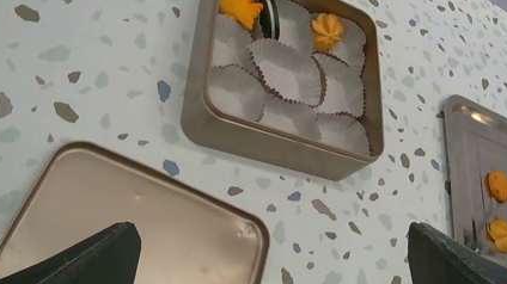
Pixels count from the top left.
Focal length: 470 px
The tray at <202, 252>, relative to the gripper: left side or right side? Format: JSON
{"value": "left"}
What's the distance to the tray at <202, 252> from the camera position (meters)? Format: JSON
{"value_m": 0.376}
